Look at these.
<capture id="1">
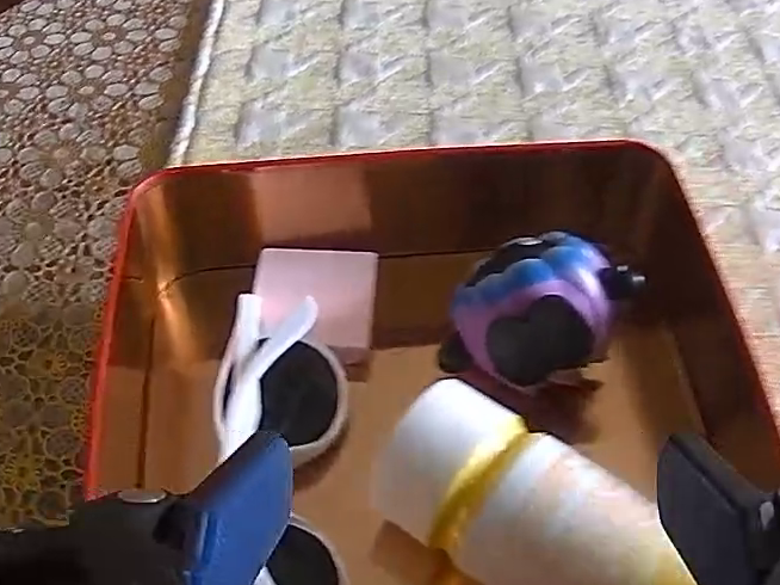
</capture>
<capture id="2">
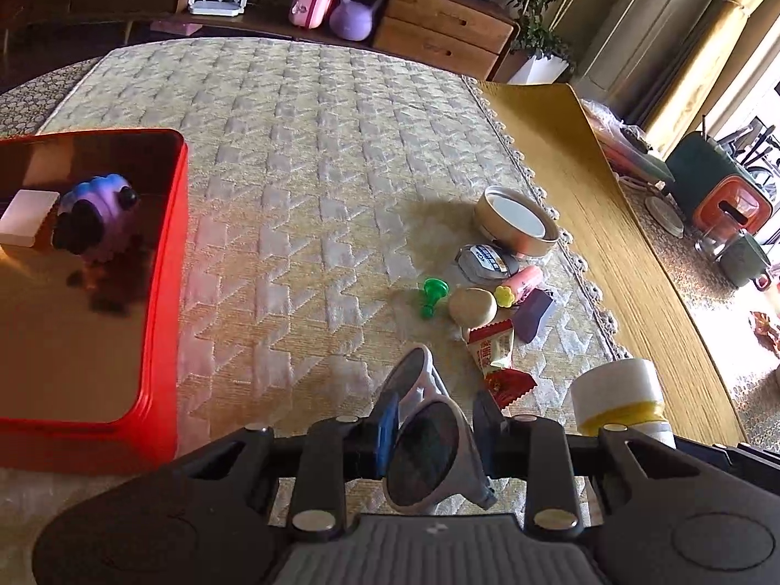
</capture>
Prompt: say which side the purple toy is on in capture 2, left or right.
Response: left

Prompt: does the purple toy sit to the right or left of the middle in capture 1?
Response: right

